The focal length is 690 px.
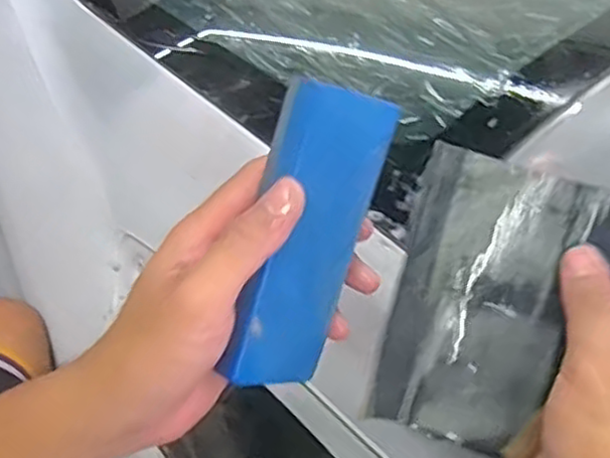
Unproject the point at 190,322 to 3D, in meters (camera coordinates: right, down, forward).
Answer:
(-0.047, 0.038, 0.277)

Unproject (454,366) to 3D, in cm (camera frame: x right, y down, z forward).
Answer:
(7.1, 6.7, 35.6)

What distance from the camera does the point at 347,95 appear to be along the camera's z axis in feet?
0.99

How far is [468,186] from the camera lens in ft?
1.16

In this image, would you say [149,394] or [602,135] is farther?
[602,135]

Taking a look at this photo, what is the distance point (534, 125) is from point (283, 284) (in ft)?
0.96

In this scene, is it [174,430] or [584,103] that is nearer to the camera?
[174,430]

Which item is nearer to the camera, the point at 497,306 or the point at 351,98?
the point at 351,98

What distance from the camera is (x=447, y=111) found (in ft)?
1.82

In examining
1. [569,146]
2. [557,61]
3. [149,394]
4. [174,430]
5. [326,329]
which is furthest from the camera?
[557,61]

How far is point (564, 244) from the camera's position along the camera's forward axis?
0.35 m

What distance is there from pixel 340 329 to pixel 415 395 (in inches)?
1.90

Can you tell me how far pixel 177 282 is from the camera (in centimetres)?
28.2

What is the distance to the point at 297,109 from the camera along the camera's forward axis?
0.992 feet

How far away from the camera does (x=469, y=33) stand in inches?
23.99

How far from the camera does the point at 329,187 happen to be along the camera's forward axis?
0.31 meters

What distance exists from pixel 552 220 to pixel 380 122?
99 millimetres

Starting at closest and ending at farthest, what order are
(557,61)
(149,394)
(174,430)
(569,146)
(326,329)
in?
(149,394)
(174,430)
(326,329)
(569,146)
(557,61)

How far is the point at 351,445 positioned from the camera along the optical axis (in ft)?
1.59

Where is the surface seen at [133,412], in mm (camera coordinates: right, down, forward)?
(-72, 76, 284)

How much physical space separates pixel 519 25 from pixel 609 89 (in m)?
0.10

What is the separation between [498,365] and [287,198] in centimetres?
14.1

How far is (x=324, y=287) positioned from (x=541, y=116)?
0.923ft
